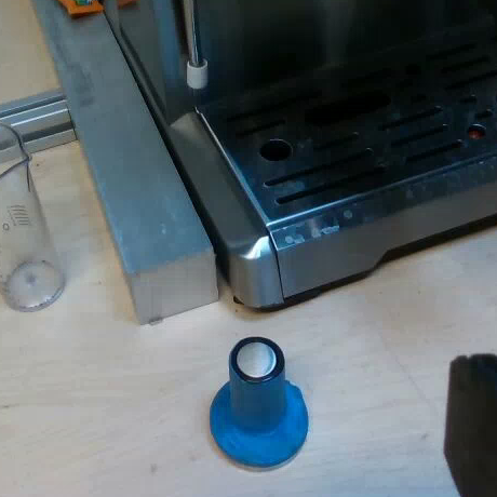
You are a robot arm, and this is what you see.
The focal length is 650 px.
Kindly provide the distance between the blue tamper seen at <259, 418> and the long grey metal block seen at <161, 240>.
114 mm
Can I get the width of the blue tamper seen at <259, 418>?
46 mm
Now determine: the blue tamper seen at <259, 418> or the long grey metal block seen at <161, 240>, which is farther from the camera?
the long grey metal block
